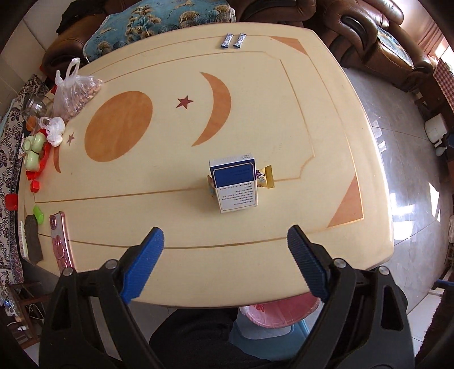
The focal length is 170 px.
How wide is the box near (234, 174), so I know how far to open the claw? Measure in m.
0.060 metres
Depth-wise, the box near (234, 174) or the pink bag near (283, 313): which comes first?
the box
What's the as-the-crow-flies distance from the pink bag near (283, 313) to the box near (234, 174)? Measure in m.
0.544 metres
